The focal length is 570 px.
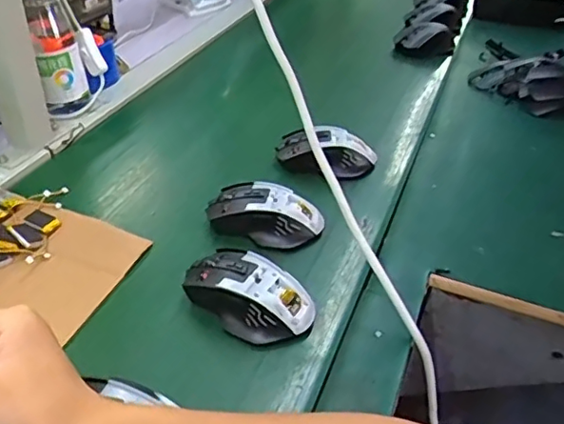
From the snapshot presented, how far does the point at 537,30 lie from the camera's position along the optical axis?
1.023 m

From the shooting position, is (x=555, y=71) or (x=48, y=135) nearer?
(x=48, y=135)

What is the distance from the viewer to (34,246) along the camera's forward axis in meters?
0.547

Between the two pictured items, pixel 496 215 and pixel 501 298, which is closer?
pixel 501 298

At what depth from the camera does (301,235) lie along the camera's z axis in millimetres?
571

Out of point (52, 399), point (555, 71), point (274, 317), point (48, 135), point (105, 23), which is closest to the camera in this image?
point (52, 399)

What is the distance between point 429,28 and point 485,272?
0.614 meters

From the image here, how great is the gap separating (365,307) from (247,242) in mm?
143

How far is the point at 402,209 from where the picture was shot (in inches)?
24.01

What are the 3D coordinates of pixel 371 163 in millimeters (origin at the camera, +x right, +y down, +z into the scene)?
(108, -59, 687)

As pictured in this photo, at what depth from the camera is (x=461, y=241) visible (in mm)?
586

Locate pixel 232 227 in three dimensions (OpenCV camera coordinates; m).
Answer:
(-0.050, 0.015, 0.575)

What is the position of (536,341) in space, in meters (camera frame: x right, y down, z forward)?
(0.239, 0.121, 0.540)

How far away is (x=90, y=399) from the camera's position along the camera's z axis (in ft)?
1.047

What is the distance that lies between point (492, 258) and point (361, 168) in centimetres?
19.6

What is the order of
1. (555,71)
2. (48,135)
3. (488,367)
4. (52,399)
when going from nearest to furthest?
1. (52,399)
2. (488,367)
3. (48,135)
4. (555,71)

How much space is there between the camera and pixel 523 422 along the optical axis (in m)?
0.746

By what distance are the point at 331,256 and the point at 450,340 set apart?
0.150m

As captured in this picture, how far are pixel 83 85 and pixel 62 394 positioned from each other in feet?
1.787

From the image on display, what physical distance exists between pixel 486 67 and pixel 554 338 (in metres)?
0.503

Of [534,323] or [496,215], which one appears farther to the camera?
[496,215]

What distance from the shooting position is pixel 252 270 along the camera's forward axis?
0.491 metres

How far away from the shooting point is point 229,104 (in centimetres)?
91.0
